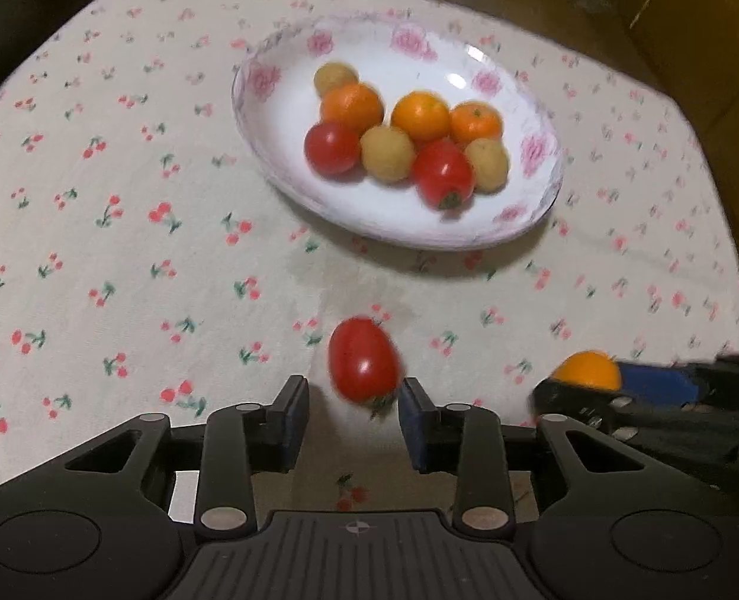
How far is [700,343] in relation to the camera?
24.1 cm

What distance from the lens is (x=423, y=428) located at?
0.354 ft

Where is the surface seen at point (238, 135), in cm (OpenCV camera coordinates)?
(-7.2, -9.1, 22.7)

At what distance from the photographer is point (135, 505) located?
0.06 m

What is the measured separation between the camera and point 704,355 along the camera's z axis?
0.24 metres

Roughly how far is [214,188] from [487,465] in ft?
0.62

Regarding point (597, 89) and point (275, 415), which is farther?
point (597, 89)

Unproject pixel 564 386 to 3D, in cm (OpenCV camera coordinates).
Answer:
(8.1, 3.6, 16.8)

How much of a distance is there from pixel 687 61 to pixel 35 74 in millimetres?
1091

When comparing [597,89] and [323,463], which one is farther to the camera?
[597,89]

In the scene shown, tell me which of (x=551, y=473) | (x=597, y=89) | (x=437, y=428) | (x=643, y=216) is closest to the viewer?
(x=551, y=473)

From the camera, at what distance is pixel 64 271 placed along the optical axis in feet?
0.57

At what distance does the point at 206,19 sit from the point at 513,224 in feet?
0.89

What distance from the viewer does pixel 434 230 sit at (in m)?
0.21

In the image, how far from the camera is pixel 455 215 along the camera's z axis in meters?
0.22

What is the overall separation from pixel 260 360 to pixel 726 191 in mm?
857

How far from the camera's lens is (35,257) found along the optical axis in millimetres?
172
